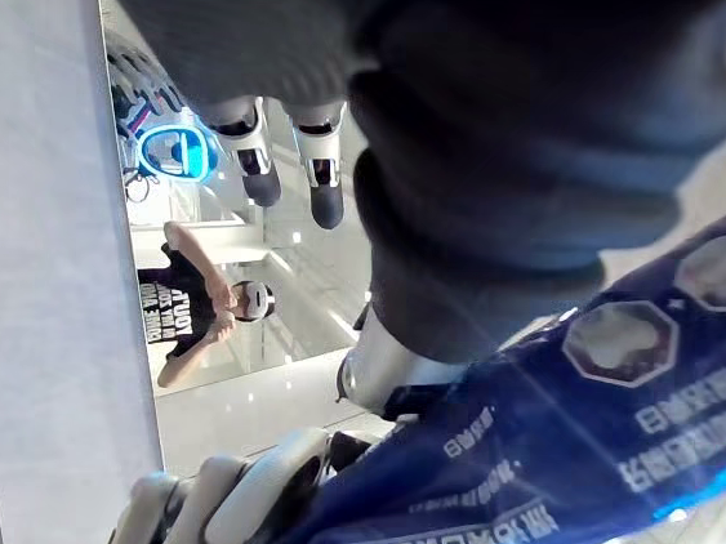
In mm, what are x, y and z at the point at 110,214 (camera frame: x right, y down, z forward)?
(-183, -41, 290)

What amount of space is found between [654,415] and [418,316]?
2.53 inches

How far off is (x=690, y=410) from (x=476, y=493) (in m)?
0.057

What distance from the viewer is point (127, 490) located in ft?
1.309

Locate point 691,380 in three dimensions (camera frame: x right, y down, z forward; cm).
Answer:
(7.7, 2.5, 8.9)

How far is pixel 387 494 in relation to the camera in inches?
3.89

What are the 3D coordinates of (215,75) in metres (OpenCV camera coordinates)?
(-0.032, -0.043, 0.087)

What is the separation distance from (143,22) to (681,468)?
14.7 cm

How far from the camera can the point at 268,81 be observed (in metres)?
0.092

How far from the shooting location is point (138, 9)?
7.0 cm

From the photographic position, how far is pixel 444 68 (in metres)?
0.054

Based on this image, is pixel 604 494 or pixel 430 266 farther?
pixel 604 494

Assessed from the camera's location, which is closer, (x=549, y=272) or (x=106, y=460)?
(x=549, y=272)

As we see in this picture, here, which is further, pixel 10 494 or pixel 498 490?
pixel 10 494

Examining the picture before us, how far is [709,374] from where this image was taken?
87mm

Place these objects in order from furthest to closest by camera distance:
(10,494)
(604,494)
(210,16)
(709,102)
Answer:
(10,494), (604,494), (210,16), (709,102)

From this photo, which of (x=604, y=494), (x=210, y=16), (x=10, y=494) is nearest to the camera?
(x=210, y=16)

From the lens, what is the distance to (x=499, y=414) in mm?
110

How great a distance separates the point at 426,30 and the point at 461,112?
12mm

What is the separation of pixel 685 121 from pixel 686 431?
0.250ft

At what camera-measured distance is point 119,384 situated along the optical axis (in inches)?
13.73

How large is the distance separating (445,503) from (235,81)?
122 millimetres

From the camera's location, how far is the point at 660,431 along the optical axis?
0.296 feet
